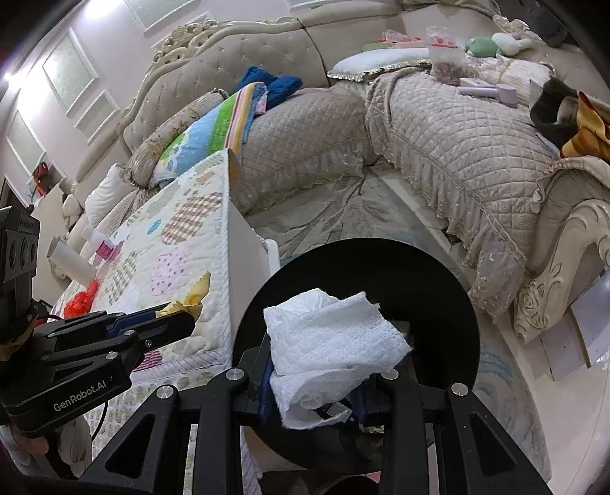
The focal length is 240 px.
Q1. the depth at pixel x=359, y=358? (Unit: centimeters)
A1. 6.8

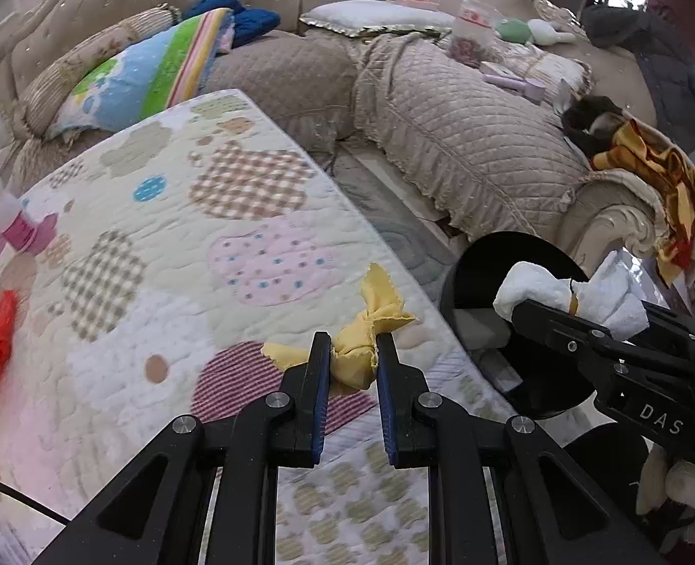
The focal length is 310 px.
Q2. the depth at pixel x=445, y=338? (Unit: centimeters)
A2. 21.9

